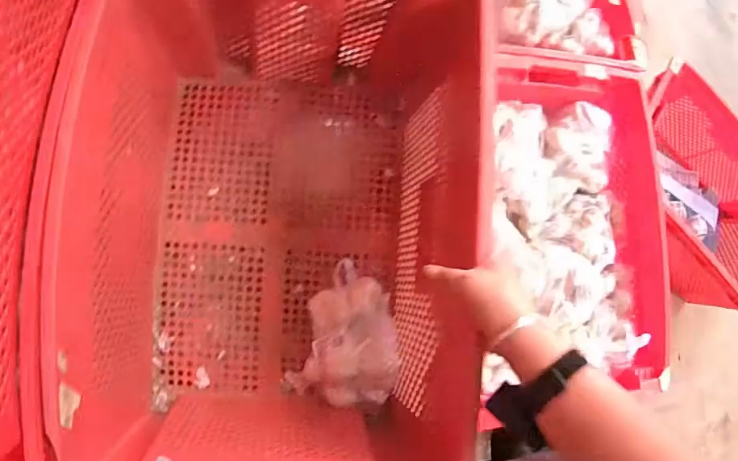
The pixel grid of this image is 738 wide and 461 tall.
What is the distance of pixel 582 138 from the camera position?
82.3 centimetres

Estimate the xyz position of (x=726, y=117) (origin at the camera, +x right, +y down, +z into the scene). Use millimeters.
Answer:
(953, -339, 1058)

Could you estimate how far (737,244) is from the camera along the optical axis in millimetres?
1171

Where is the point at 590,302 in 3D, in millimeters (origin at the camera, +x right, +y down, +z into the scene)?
(404, 125, 832)

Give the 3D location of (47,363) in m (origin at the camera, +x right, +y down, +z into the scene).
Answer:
(-0.297, 0.112, 0.372)

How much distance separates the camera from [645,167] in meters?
0.835

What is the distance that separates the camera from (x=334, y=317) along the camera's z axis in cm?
68.5

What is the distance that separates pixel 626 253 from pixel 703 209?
58.1cm

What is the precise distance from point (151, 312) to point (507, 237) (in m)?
0.584

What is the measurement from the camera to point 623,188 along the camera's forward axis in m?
0.898

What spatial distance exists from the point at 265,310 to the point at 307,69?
36.5 cm

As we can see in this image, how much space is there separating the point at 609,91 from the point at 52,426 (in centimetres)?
98.7

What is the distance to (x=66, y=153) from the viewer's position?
39.4 centimetres

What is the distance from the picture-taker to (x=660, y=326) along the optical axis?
0.801m

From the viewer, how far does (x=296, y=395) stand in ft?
2.267

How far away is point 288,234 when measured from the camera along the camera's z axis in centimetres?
73.7

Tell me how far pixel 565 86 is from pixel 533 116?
4.13 inches
